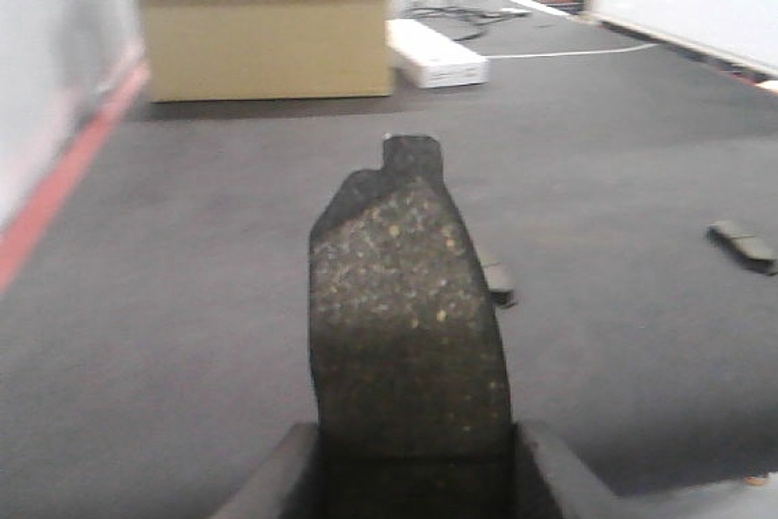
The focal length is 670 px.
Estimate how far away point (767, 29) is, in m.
1.427
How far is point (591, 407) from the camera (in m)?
0.530
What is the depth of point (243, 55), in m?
1.260
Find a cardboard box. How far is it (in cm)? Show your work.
Pixel: (210, 48)
Opposite edges: (146, 50), (388, 50)
Size in the image = 388 - 146 = 242 px
Physical size: about 43.9 cm
Depth = focal length * physical size / size in the image = 670 * 43.9 / 242 = 121.5 cm
